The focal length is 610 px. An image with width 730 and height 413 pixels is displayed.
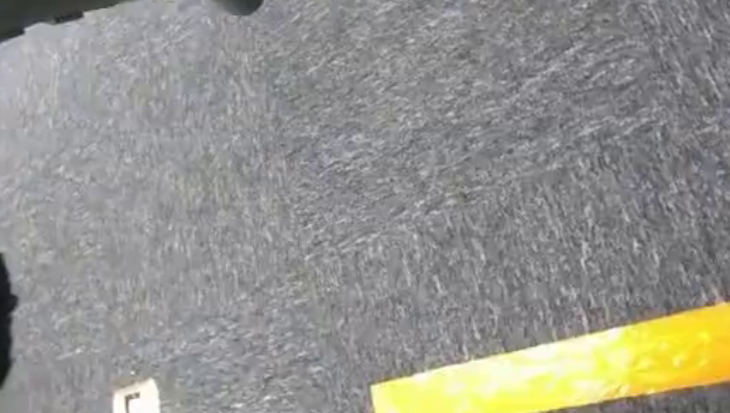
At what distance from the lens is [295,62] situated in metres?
0.690

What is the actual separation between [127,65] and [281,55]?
0.319 meters

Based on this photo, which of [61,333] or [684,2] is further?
[61,333]

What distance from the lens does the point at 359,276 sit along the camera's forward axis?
0.600m

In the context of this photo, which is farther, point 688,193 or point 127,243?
point 127,243

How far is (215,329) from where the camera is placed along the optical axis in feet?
2.336

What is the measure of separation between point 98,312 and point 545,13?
0.707m

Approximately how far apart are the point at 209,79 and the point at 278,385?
39.4cm

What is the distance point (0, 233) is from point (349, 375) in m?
0.793

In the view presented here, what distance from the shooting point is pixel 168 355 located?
758 millimetres

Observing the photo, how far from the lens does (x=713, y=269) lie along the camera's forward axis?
16.83 inches

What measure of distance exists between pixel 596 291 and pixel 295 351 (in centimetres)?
31.3

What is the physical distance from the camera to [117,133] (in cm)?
88.2

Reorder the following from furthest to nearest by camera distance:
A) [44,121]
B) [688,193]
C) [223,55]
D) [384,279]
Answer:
[44,121], [223,55], [384,279], [688,193]

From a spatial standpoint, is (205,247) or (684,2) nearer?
(684,2)

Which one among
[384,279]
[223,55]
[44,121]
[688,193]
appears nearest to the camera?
[688,193]

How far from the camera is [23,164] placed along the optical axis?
1040mm

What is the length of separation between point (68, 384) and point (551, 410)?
2.321 ft

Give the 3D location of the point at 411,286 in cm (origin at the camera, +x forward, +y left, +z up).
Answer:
(56.4, -4.2, -7.3)

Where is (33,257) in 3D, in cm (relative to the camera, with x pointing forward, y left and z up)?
(98.3, 54.5, -8.3)

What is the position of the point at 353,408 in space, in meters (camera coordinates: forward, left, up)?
(0.585, 0.011, -0.192)

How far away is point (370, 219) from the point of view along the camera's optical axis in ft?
1.966

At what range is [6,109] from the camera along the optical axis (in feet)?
3.643
